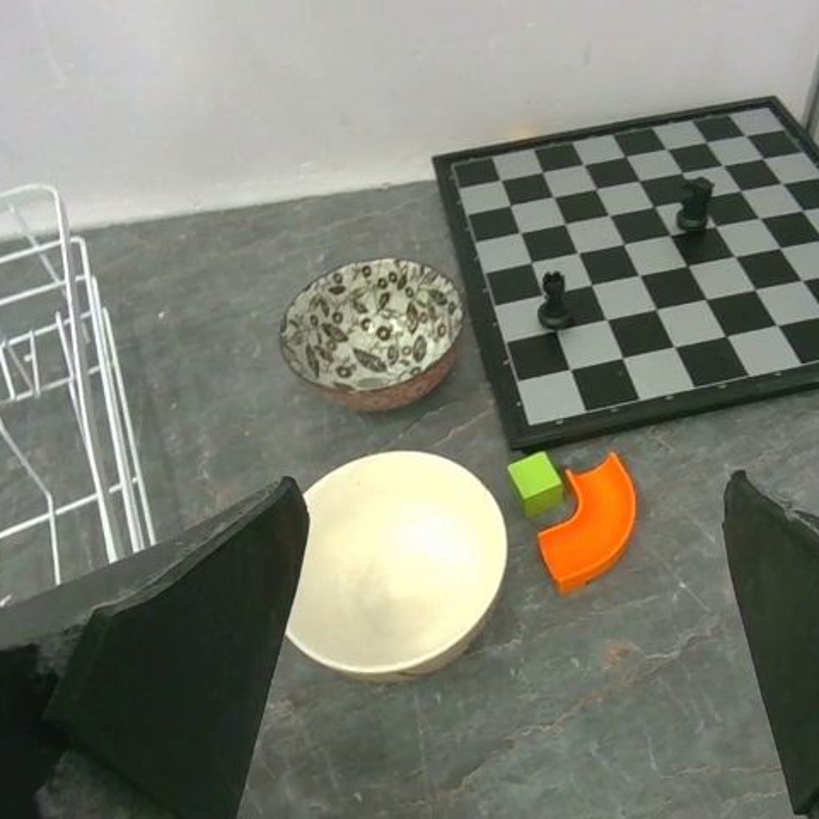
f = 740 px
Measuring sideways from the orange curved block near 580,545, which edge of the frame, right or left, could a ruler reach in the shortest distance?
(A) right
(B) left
A
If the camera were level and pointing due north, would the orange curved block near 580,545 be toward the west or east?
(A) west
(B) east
B
